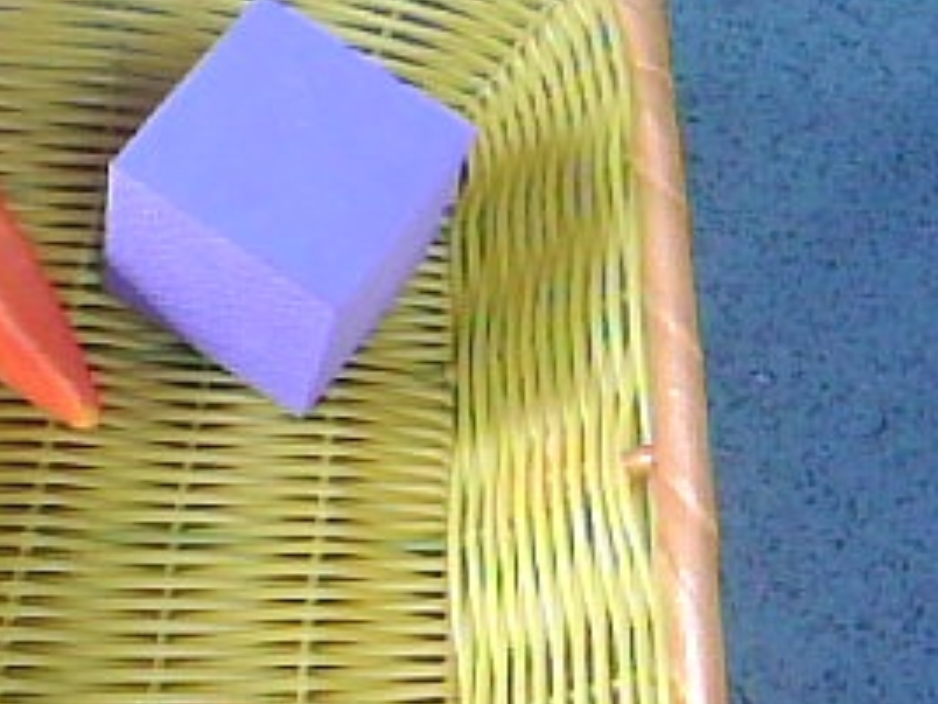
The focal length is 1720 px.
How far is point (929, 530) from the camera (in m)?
0.456
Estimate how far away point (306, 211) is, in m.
0.372
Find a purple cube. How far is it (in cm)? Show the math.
Location: (281, 197)
Endpoints: (184, 335), (369, 58)
Size in the image = √((369 − 184)² + (335 − 58)²) = 333 px
Real size ≈ 7.7 cm
Distance = focal length × real size ÷ size in the image = 1720 × 7.7 ÷ 333 = 39.8 cm
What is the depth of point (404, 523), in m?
0.416
